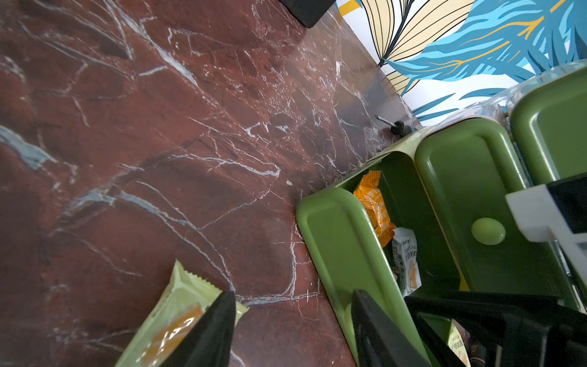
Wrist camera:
> After rotating the frame by 180°, which direction from the orange cookie packet at pixel x=367, y=193, left or right, would you look to find the pale green packet at pixel x=188, y=291?
Right
> To guard the pale green packet at pixel x=188, y=291 against a sideways collision with the orange cookie packet at pixel x=367, y=193, on which side of the pale green packet at pixel x=188, y=291 should a bumper go, right or left?
Right
